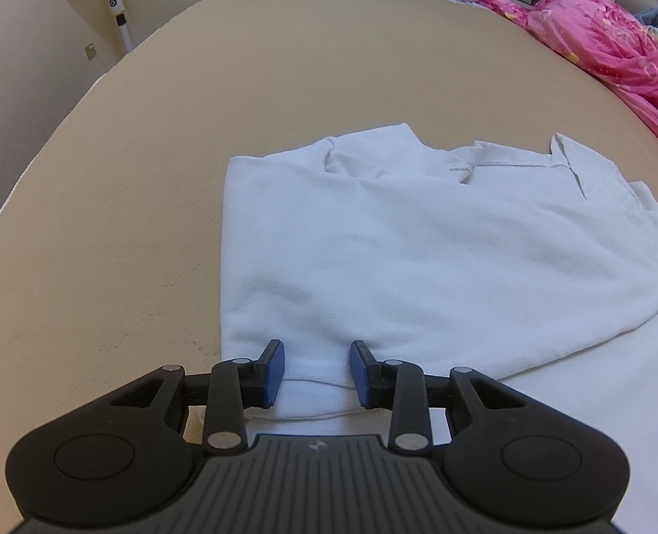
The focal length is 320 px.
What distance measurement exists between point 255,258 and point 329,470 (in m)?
0.13

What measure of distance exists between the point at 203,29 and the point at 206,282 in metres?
0.72

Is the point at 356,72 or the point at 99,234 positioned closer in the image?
the point at 99,234

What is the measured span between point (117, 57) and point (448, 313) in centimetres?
225.0

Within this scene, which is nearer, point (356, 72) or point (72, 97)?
point (356, 72)

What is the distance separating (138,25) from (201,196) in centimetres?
198.7

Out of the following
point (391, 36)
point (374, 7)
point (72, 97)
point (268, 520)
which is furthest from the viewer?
point (72, 97)

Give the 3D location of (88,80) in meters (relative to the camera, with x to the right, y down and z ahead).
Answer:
(-1.393, -1.094, 1.215)

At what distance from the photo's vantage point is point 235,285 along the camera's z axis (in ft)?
0.53

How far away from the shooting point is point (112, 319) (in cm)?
18.5

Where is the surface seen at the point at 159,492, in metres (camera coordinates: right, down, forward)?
(-0.030, 0.040, 0.040)

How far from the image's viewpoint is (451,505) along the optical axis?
41 mm

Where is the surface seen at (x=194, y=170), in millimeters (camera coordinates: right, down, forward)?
(-122, -88, 265)

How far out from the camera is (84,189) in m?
0.26

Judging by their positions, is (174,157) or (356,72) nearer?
(174,157)

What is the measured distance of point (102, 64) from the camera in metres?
1.27

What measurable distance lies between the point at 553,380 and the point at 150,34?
2228 mm

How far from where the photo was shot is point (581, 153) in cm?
27.3

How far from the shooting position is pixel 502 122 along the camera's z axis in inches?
13.25

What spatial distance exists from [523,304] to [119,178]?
1.196 ft

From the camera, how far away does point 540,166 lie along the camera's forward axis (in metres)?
0.26

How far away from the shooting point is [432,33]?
0.54 meters

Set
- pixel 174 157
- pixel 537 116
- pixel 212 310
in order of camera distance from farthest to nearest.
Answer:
pixel 537 116
pixel 174 157
pixel 212 310
